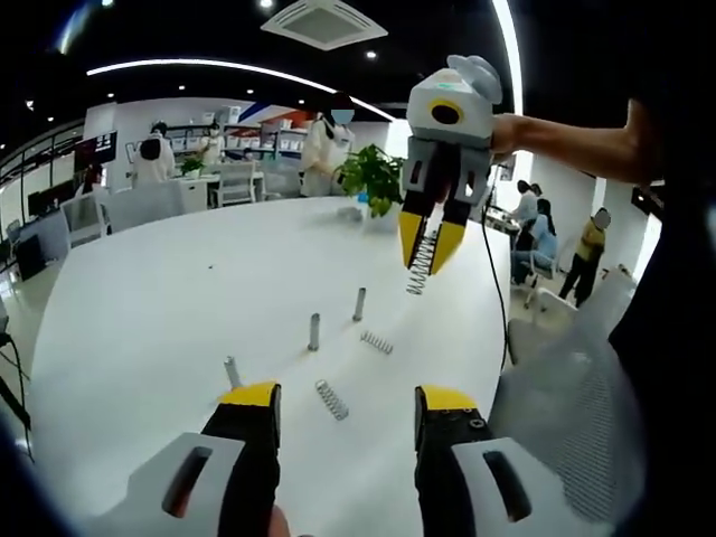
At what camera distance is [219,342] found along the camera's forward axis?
29.1 centimetres

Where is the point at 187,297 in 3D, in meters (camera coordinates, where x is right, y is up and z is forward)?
(-0.309, -0.034, 0.365)

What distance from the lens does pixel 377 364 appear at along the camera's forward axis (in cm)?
31.0

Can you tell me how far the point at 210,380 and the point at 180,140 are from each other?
557.2 cm

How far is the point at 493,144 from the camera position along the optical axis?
184 millimetres

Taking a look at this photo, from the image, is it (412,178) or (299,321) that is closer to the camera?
(412,178)

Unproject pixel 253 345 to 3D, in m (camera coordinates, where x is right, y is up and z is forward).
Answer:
(-0.139, -0.093, 0.303)

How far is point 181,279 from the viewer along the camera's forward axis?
0.410 meters

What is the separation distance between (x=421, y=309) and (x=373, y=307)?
9.9cm

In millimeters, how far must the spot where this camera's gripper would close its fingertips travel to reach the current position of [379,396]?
171

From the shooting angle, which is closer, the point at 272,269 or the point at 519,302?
the point at 272,269

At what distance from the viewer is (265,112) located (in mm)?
4437

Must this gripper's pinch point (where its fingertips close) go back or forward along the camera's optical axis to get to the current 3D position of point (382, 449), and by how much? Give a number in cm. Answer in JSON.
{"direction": "forward", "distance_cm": 8.1}

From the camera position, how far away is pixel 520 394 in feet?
0.804

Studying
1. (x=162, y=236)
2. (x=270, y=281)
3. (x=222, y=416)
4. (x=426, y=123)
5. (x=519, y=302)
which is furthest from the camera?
(x=519, y=302)

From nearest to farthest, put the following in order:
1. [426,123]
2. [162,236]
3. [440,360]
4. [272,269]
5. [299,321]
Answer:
[426,123] → [440,360] → [299,321] → [272,269] → [162,236]

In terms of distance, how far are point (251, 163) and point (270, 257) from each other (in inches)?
105.64

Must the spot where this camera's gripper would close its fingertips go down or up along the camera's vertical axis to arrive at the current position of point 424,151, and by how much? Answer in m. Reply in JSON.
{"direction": "up", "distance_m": 0.179}

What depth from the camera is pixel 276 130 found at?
11.222 feet

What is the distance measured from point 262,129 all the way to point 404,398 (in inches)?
170.41

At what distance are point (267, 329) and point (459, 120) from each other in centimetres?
35.4

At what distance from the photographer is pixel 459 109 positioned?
13.4 cm

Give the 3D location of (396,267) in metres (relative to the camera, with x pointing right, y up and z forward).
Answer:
(0.116, 0.029, 0.615)

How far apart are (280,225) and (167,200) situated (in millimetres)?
692

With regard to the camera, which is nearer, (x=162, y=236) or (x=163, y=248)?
(x=163, y=248)

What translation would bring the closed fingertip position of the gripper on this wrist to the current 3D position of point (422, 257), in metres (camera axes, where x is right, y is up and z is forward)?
(0.058, 0.077, 0.084)

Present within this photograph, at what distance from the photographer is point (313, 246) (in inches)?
26.31
